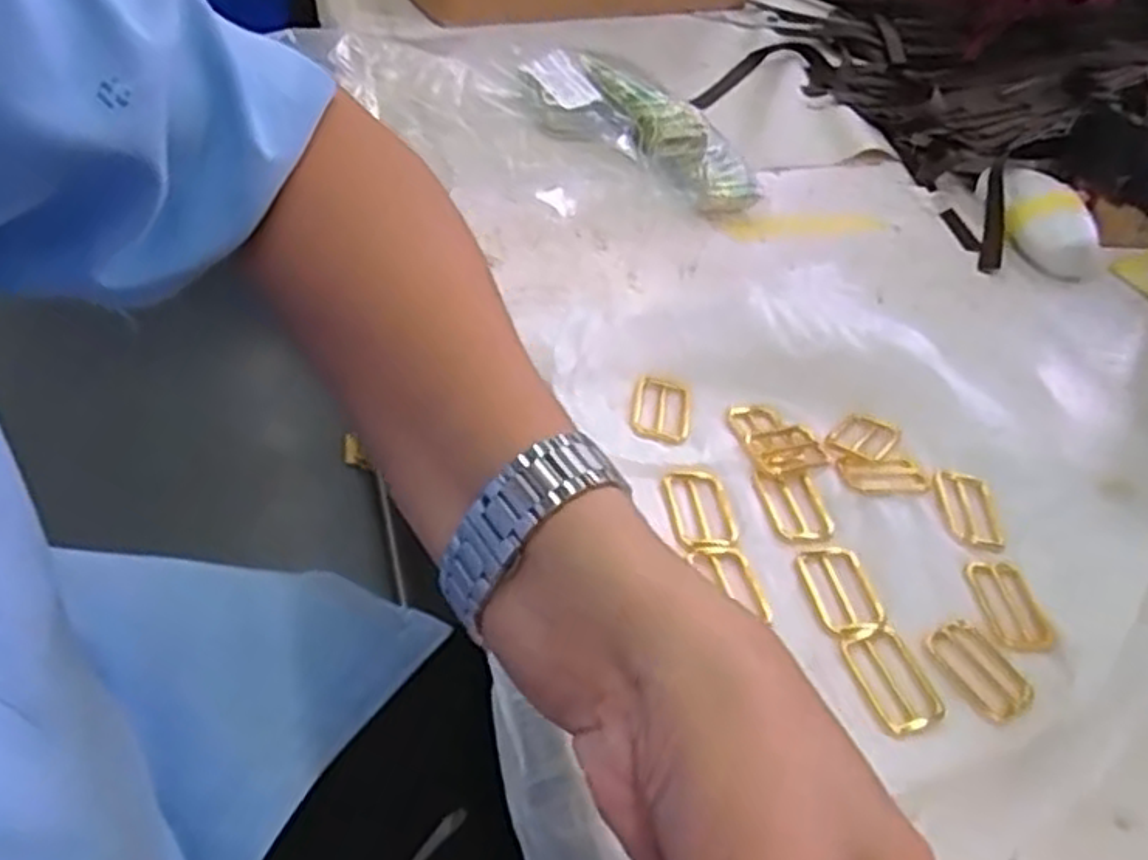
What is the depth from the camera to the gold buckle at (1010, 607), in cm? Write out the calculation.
Edges: (979, 560), (1035, 654)
Physical size across the view ≈ 5.0 cm
Apparent size = sqrt((1035 - 979)^2 + (654 - 560)^2) = 109 px
Focal length ≈ 930 px
Distance = focal length * physical size / apparent size = 930 * 5.0 / 109 = 42.7 cm
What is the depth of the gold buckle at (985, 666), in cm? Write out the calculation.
Edges: (940, 627), (1019, 716)
Physical size across the view ≈ 5.1 cm
Apparent size = sqrt((1019 - 940)^2 + (716 - 627)^2) = 119 px
Distance = focal length * physical size / apparent size = 930 * 5.1 / 119 = 39.9 cm
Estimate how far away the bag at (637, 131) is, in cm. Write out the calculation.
Edges: (518, 66), (759, 192)
Physical size across the view ≈ 21.1 cm
Apparent size = sqrt((759 - 518)^2 + (192 - 66)^2) = 272 px
Distance = focal length * physical size / apparent size = 930 * 21.1 / 272 = 72.1 cm
